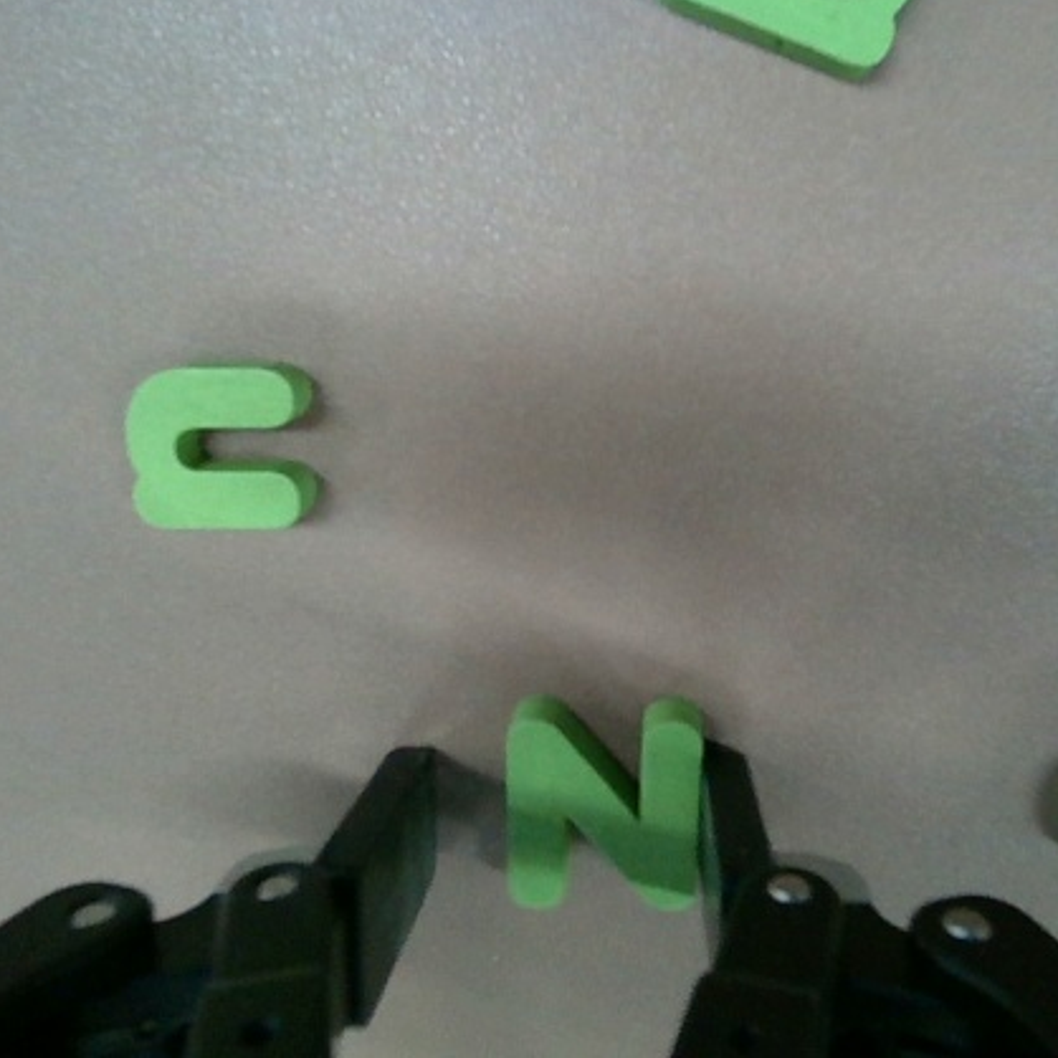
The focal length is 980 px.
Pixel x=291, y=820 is 0.0 inches above the table.
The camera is 5.6 inches above the table.
